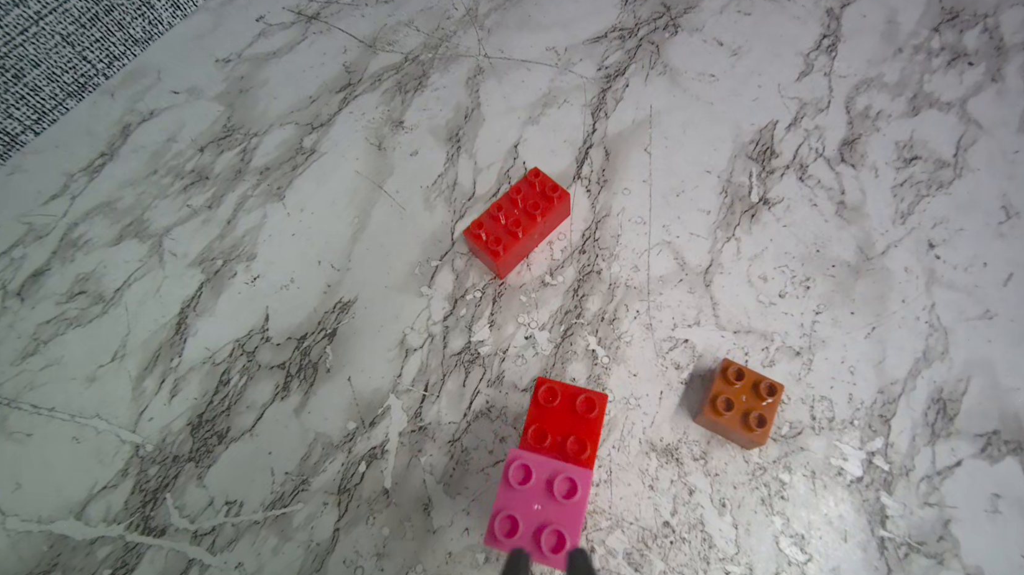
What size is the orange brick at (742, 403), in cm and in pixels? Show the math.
Real span ≈ 3.4 cm
Opposite edges: (726, 438), (757, 372)
Span in the image = √((757 - 726)² + (438 - 372)²) = 73 px
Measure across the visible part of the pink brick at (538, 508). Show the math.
Real span ≈ 3.0 cm
Opposite edges: (496, 497), (583, 521)
Span in the image = √((583 - 496)² + (521 - 497)²) = 90 px
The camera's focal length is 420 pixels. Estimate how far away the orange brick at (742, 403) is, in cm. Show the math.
Depth = focal length · real span / span in the image = 420 · 3.4 / 73 = 19.6 cm
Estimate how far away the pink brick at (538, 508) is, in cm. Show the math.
Depth = focal length · real span / span in the image = 420 · 3.0 / 90 = 14.0 cm
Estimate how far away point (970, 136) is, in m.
0.272
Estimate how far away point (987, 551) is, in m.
0.193
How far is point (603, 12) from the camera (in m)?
0.326
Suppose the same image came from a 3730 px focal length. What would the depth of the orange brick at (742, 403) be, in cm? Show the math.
Depth = focal length · real span / span in the image = 3730 · 3.4 / 73 = 173.7 cm
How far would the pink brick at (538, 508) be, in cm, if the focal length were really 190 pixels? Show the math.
Depth = focal length · real span / span in the image = 190 · 3.0 / 90 = 6.3 cm
